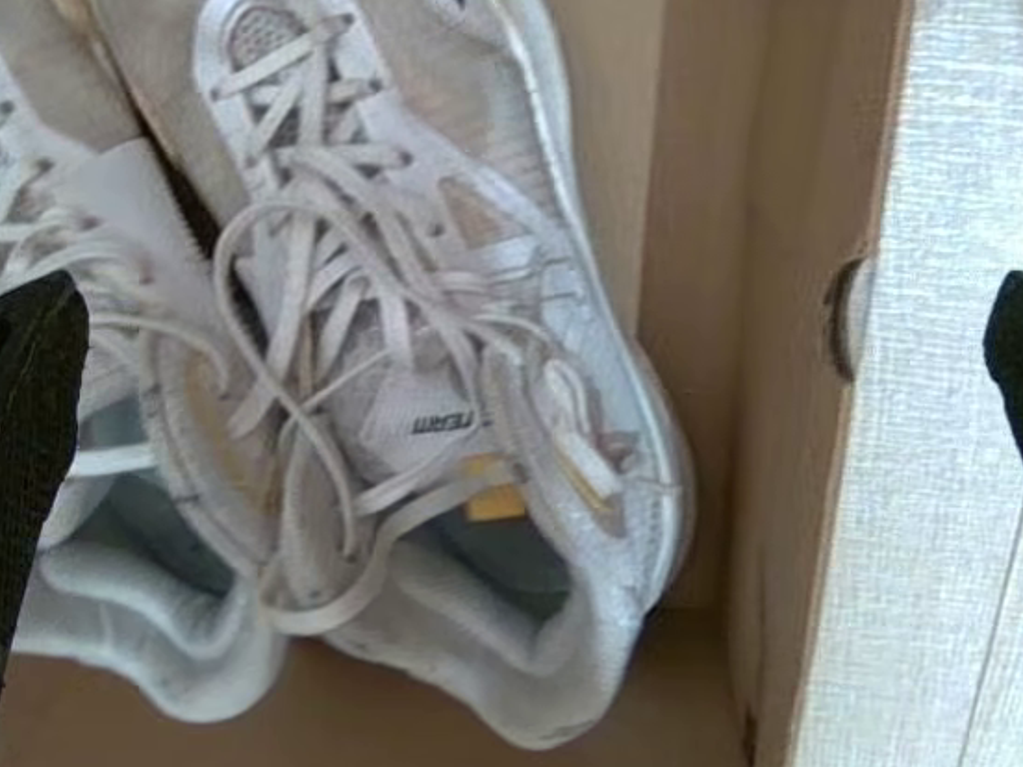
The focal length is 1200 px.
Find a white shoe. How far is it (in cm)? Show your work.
Location: (325, 23)
Opposite edges: (218, 281), (572, 174)
Size in the image = √((572 - 218)² + (281 - 174)²) = 370 px
Physical size ≈ 10.3 cm
Depth = focal length × physical size / size in the image = 1200 × 10.3 / 370 = 33.4 cm
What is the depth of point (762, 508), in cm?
33.5
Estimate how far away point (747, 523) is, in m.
0.352
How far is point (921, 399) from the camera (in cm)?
39.0
